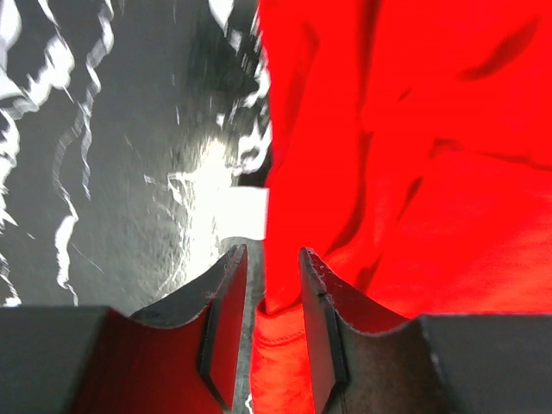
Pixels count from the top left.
- What is the fingertip distance to the red cloth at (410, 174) (millimetres)? Reply in plain English.
- The gap between the jaw tips and the red cloth is about 80 mm.
